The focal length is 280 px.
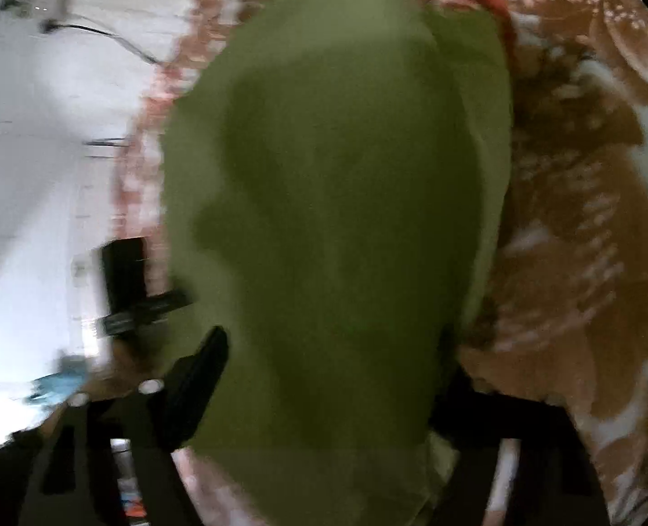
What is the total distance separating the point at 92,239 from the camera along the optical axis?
1002 mm

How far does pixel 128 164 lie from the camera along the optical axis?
0.819 meters

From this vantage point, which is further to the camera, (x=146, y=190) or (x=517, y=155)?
(x=146, y=190)

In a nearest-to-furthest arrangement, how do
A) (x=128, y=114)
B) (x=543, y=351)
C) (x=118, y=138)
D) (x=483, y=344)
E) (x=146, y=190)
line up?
1. (x=543, y=351)
2. (x=483, y=344)
3. (x=146, y=190)
4. (x=128, y=114)
5. (x=118, y=138)

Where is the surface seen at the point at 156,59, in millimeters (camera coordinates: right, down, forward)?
(-450, -553, 502)

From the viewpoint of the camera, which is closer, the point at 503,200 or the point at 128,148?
the point at 503,200

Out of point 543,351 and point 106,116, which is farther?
point 106,116

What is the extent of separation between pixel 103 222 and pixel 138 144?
1.932 feet

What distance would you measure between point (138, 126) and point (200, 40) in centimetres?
51.0

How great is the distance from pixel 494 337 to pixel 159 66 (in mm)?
885

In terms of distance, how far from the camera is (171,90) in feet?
1.576

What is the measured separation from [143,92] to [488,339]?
3.340 ft

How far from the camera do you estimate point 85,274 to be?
0.996 m

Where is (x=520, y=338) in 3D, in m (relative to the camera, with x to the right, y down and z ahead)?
(0.108, 0.041, 0.121)

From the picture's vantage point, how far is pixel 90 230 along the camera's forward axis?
0.992 meters

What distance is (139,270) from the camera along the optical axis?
12.56 inches

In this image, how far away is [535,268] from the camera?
0.117 meters

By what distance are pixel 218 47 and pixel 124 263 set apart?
0.362m

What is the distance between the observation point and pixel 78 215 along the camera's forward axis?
94.9 cm

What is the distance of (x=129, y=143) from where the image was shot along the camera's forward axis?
0.792 m

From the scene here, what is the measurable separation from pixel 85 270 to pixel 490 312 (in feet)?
4.986

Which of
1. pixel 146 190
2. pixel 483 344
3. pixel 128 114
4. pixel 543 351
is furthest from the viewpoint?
pixel 128 114

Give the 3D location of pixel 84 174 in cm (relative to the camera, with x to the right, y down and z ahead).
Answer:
(-116.9, -43.3, 94.0)
